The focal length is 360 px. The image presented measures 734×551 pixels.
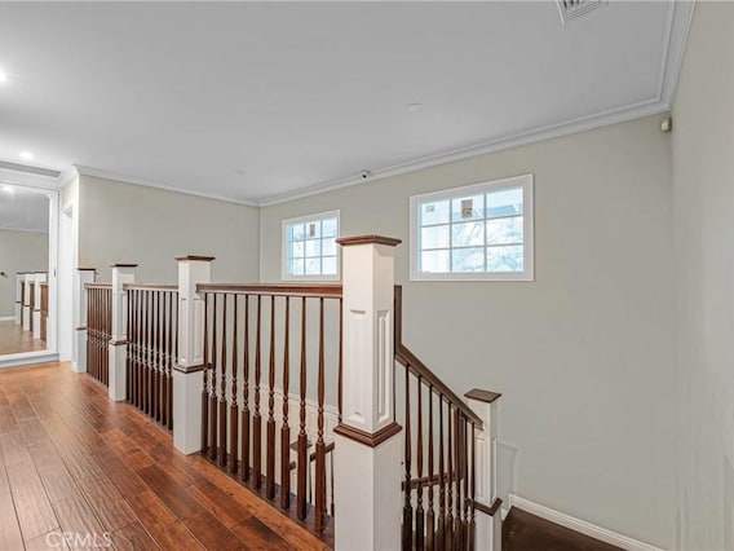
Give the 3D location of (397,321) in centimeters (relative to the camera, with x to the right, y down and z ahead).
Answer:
(11, 18, 140)

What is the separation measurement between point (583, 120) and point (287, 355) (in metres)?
2.92

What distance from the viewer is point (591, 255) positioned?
2.96 metres

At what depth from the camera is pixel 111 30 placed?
6.08 feet

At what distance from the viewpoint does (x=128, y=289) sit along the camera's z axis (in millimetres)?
2919

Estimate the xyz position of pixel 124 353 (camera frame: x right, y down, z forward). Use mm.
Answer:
(-2005, 646, 2889)

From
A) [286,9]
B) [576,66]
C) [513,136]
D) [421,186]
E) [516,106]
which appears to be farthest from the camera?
[421,186]

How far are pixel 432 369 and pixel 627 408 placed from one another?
5.29ft

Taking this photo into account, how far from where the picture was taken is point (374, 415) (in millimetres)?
1273

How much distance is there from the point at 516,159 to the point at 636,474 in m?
2.66

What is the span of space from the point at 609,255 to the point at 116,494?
11.4 feet

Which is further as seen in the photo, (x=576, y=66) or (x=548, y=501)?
(x=548, y=501)

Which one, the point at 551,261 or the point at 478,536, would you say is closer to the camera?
the point at 478,536

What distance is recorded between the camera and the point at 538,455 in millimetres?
3134

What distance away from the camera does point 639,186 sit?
9.09 feet

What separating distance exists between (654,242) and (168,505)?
341cm

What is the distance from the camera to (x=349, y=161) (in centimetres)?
398

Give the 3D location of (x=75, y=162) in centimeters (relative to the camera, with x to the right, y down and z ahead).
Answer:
(-322, -125, 384)

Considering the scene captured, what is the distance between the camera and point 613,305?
2.86 metres

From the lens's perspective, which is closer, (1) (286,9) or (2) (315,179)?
(1) (286,9)

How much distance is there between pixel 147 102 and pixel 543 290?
11.5 ft

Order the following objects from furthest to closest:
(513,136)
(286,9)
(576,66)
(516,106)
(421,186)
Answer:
(421,186) > (513,136) > (516,106) > (576,66) > (286,9)

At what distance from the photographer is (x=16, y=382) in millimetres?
3326
